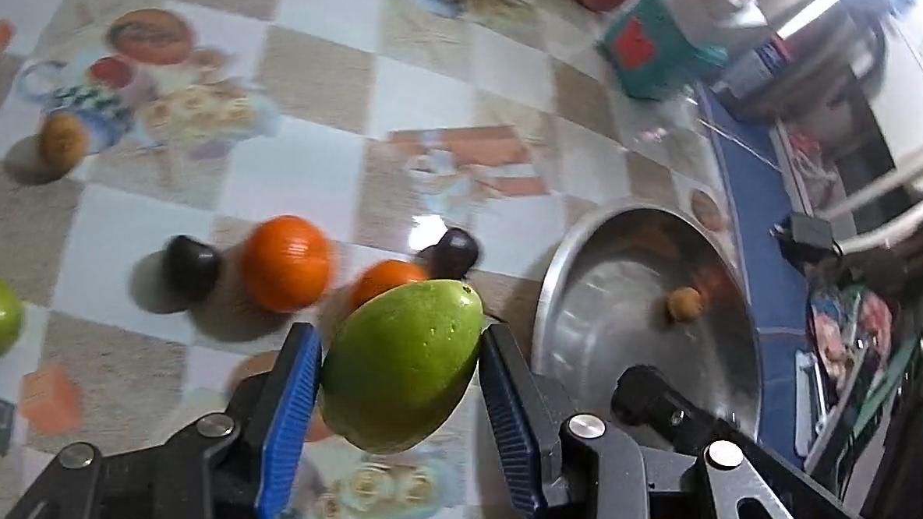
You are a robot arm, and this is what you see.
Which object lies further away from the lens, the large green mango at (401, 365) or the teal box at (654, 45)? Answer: The teal box.
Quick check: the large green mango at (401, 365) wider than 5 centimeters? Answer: No.
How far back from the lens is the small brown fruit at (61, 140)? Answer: Around 17.1 centimeters.
